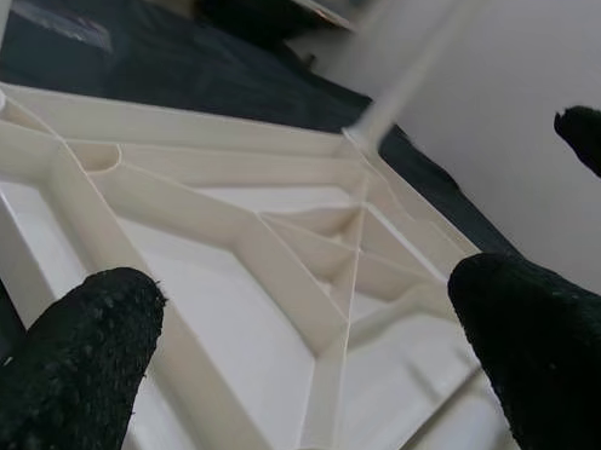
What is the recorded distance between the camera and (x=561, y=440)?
2.75 inches

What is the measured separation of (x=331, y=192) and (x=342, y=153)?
0.080 meters

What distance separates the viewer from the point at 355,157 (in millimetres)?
595

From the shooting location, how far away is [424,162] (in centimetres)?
89.7

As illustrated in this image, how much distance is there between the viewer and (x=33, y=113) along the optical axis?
0.276 metres

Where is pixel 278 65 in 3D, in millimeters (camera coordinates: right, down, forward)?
(-37, -257, 802)

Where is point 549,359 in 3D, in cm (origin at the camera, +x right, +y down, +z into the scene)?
(3.6, 2.0, 7.3)

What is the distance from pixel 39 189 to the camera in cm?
26.1

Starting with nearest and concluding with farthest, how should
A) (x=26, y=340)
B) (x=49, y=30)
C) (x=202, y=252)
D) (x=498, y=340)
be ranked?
1. (x=26, y=340)
2. (x=498, y=340)
3. (x=202, y=252)
4. (x=49, y=30)

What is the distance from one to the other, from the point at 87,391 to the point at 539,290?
69 millimetres

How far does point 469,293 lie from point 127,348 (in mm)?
64

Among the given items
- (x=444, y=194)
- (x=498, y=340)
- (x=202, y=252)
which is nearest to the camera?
(x=498, y=340)

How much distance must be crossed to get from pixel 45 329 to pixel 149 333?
0.090 feet

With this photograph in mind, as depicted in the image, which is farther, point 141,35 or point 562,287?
point 141,35

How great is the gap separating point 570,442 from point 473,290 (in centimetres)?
3.2

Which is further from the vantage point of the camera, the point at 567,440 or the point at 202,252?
the point at 202,252

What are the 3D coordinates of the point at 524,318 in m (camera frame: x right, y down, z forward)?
(0.036, 0.015, 0.080)

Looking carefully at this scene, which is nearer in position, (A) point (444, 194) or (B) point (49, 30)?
(B) point (49, 30)

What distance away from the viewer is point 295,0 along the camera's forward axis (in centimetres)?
97.8

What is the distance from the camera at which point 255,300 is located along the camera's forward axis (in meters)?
0.301

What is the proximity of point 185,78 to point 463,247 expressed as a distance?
0.360 meters

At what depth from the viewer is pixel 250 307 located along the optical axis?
11.54 inches

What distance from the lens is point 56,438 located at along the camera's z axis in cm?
5.8
